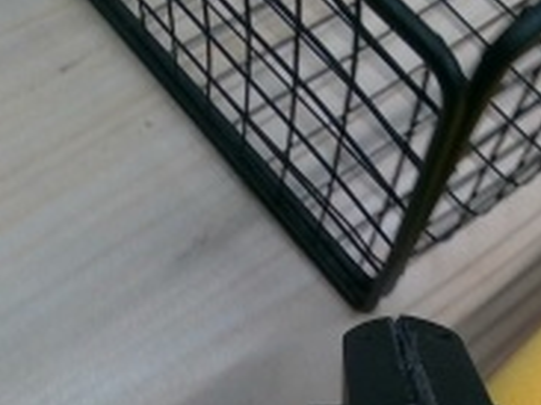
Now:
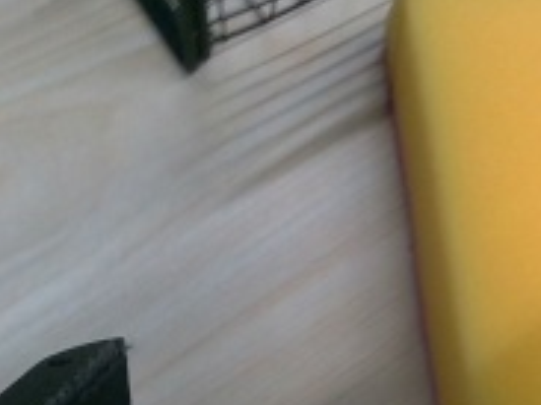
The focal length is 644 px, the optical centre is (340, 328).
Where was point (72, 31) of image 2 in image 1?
[222, 276]
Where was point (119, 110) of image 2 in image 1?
[289, 364]
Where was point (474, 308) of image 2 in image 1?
out of view
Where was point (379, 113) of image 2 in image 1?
out of view
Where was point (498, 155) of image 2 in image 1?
out of view
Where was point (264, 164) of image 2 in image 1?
out of view
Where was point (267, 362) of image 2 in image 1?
out of view
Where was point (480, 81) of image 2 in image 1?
out of view
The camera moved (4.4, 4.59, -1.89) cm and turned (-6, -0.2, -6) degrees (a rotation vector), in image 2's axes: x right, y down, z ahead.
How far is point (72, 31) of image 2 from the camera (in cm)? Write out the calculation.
Match in image 1: (222, 276)
Lens distortion: small
Corrected for the turn = (222, 276) rotated by (6, 0.2, 6) degrees = (232, 195)
Disparity in y = 195 - 31 = 164 px
Pixels from centre = 195 - 328 = -133 px
Depth = (focal length · move down - pixels from centre · move ahead) / disparity = (644 · 4.59 - (-133) · (-1.89)) / 164 = (2955.96 - 251.37) / 164 = 2704.59 / 164 = 16.5 cm
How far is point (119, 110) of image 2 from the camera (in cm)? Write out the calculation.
Match in image 1: (289, 364)
Lens distortion: small
Corrected for the turn = (289, 364) rotated by (6, 0.2, 6) degrees = (291, 291)
Disparity in y = 291 - 110 = 181 px
Pixels from centre = 291 - 328 = -37 px
Depth = (focal length · move down - pixels from centre · move ahead) / disparity = (644 · 4.59 - (-37) · (-1.89)) / 181 = (2955.96 - 69.93) / 181 = 2886.03 / 181 = 15.9 cm
